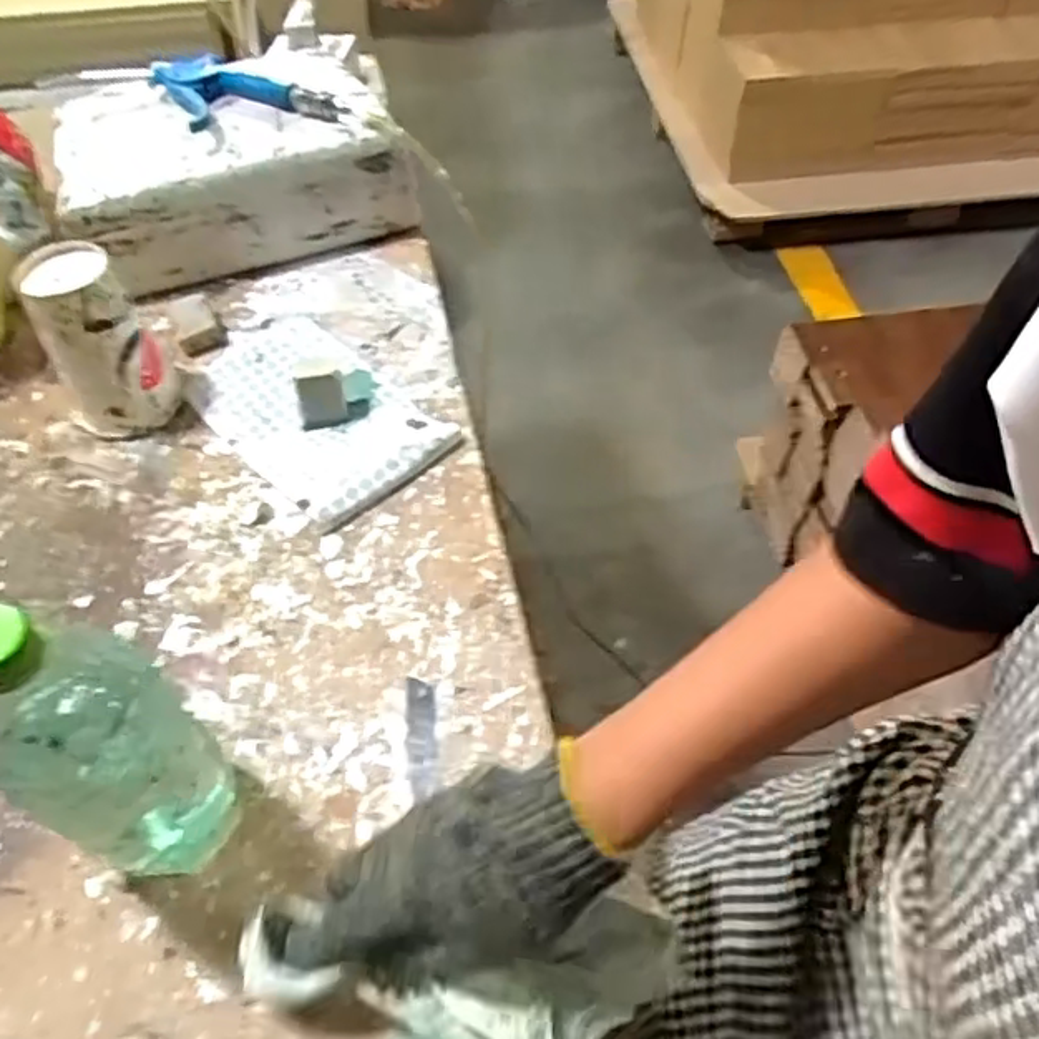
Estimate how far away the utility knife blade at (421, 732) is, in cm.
53.5
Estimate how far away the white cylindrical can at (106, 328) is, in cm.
67.5
